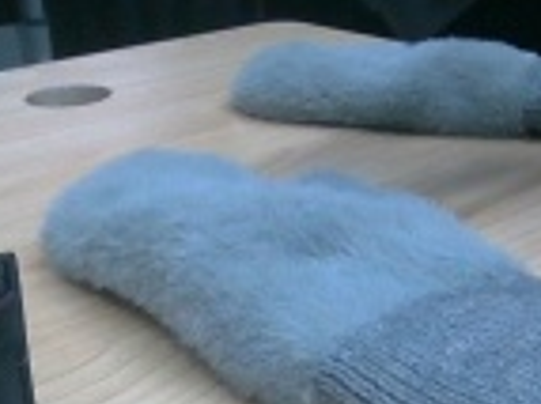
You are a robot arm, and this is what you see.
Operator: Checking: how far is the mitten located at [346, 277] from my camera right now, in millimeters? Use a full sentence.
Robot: The mitten located at [346, 277] is at a depth of 226 millimeters.
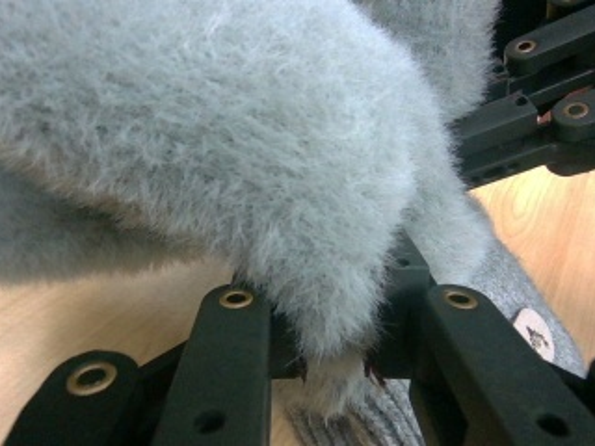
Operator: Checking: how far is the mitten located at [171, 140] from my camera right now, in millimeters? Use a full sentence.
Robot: The mitten located at [171, 140] is at a depth of 72 millimeters.
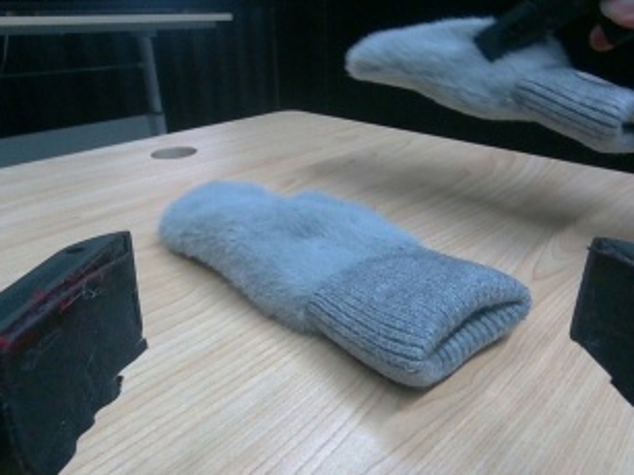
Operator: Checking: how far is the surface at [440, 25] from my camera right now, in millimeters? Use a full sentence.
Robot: The surface at [440, 25] is at a depth of 312 millimeters.
